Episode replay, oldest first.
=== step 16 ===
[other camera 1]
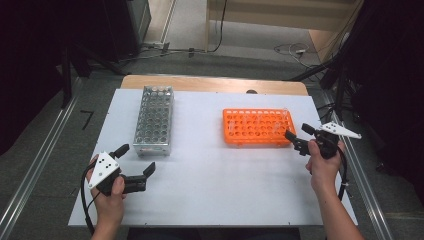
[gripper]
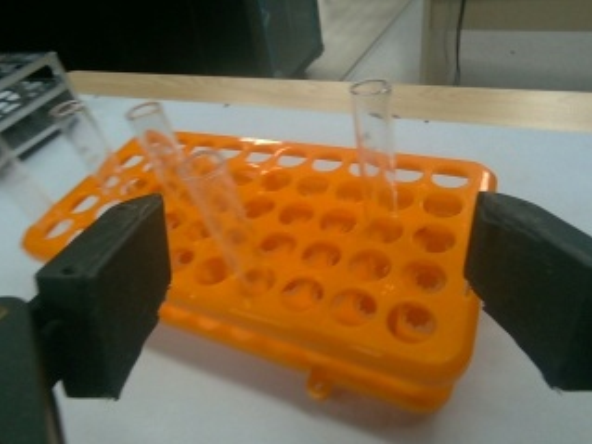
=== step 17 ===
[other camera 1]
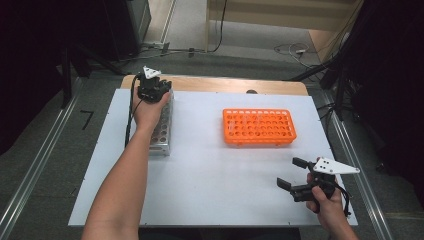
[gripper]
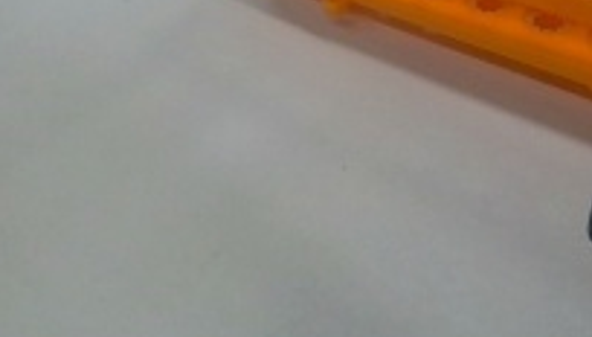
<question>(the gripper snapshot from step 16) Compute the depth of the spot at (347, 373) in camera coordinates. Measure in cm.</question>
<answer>16.8 cm.</answer>
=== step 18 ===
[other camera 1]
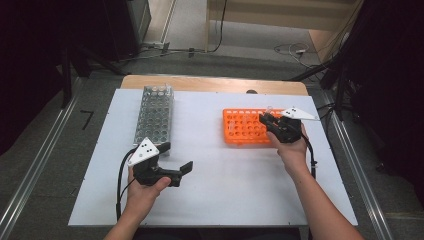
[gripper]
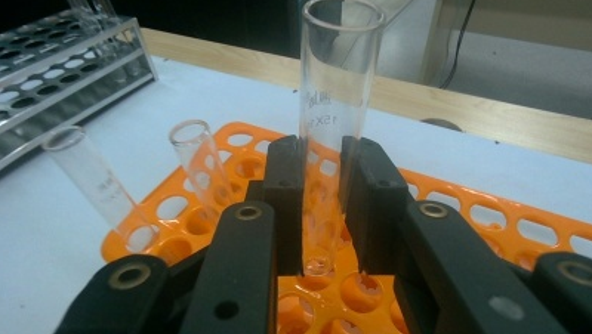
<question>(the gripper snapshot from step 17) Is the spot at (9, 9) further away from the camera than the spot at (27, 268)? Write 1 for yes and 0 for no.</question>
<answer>1</answer>
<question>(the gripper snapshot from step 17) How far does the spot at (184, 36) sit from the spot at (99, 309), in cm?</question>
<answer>Around 13.5 cm, point to point.</answer>
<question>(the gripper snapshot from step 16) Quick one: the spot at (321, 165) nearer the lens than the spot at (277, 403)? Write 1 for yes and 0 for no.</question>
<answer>0</answer>
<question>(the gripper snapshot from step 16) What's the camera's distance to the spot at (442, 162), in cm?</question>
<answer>The spot at (442, 162) sits about 21.9 cm away.</answer>
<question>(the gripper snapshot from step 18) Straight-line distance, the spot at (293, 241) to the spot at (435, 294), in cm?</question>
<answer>That's roughly 3.6 cm.</answer>
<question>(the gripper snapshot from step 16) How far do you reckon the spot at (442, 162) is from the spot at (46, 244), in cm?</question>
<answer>Approximately 22.3 cm.</answer>
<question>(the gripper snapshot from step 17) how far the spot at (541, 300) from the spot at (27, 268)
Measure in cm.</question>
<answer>That's roughly 16.0 cm.</answer>
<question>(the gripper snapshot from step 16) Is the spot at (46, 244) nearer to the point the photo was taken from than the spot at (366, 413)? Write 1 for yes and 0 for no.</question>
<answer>0</answer>
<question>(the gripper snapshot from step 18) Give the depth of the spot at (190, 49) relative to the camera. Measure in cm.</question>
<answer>About 49.7 cm from the camera.</answer>
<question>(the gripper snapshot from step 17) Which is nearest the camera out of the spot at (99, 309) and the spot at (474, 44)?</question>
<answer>the spot at (99, 309)</answer>
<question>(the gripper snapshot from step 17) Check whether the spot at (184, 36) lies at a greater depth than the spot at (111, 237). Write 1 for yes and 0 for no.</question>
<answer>1</answer>
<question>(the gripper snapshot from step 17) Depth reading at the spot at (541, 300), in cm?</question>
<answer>I'd say 18.5 cm.</answer>
